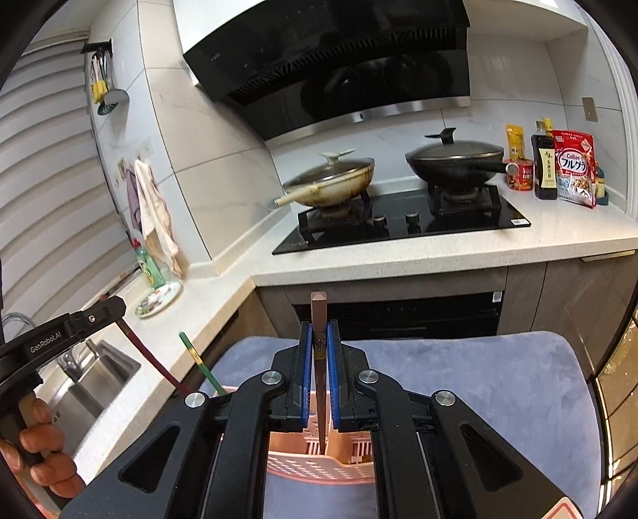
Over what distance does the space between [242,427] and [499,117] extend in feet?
3.87

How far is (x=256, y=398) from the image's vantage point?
0.07 meters

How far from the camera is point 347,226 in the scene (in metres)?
0.77

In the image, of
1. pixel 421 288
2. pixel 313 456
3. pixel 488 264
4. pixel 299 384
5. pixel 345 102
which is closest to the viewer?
pixel 299 384

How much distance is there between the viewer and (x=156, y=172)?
61.4cm

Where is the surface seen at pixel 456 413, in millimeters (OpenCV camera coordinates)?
(40, 43, 56)

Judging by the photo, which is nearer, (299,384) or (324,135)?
(299,384)

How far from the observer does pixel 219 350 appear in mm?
546

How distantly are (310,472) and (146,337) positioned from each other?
0.59 m

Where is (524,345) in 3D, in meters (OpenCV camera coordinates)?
(0.338, 0.128, 0.291)

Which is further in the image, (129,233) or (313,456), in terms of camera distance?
(129,233)

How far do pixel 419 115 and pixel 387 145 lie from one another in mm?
196

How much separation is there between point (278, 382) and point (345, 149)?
1.07 meters

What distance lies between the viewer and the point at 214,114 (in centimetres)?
73.5

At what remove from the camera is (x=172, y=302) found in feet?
2.28

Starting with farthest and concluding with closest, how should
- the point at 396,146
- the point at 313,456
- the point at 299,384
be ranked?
the point at 396,146, the point at 313,456, the point at 299,384

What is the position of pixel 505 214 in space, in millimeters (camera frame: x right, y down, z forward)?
(513, -149, 533)

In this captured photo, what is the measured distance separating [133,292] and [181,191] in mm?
533

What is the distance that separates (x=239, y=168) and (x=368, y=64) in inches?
24.64

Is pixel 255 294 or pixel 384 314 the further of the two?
pixel 255 294

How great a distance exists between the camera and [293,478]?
0.780ft

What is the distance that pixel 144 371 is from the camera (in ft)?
1.36

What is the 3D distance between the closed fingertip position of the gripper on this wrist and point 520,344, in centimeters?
38.2

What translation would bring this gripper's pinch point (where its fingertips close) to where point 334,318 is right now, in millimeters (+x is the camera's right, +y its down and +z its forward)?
(39, 106, 570)

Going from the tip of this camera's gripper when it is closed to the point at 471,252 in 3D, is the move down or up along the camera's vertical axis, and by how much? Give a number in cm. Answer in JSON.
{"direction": "up", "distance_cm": 7.2}

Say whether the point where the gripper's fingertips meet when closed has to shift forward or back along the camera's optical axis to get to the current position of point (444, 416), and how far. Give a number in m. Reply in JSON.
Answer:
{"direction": "back", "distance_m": 0.073}

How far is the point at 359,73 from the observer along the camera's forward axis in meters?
0.66
